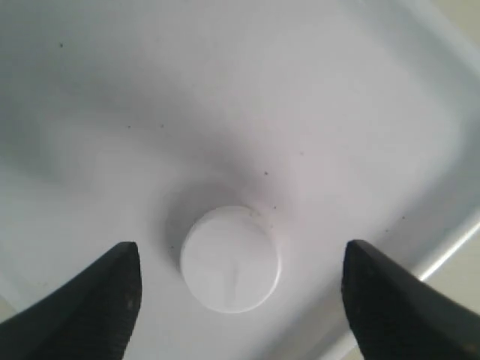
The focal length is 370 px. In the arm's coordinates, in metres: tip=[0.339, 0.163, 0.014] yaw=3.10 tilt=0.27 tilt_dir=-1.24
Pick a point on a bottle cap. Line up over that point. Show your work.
Bottle cap: at (231, 258)
Where the gripper would land: (249, 238)
Gap right in the picture ≈ -0.007 m
Gap up in the picture ≈ -0.008 m
Picture right, in the arm's axes = (cos(yaw), sin(yaw)) = (cos(3.10), sin(3.10)) = (-0.999, 0.042)
Picture up, in the arm's axes = (-sin(yaw), cos(yaw)) = (-0.042, -0.999)
Move = gap right × picture right + gap up × picture up = -0.007 × (-0.999, 0.042) + (-0.008) × (-0.042, -0.999) = (0.007, 0.008) m
Goal = tip + move = (0.339, 0.163) + (0.007, 0.008) = (0.346, 0.171) m
Distance to move = √(0.007² + 0.008²) = 0.011 m
Already lined up (within 0.02 m)? 0.011 < 0.02, so yes
